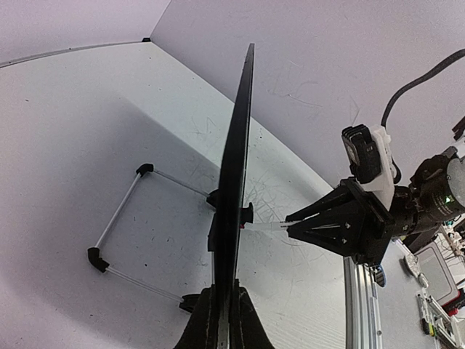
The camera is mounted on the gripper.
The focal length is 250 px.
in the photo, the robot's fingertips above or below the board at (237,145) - below
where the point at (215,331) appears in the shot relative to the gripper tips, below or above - below
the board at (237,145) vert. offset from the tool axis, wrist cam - 6 cm up
